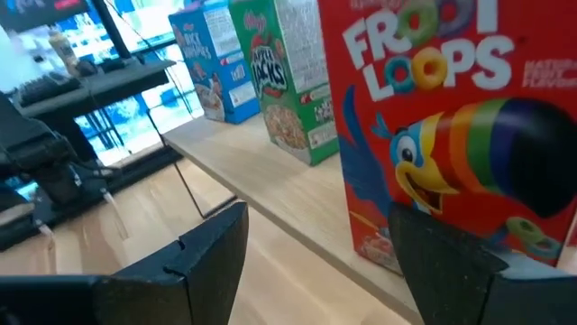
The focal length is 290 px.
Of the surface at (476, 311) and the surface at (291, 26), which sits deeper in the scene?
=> surface at (291, 26)
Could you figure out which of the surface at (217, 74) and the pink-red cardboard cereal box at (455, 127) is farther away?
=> surface at (217, 74)
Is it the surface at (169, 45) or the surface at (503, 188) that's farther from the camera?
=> surface at (169, 45)
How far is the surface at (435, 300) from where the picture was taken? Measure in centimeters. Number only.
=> 7.7
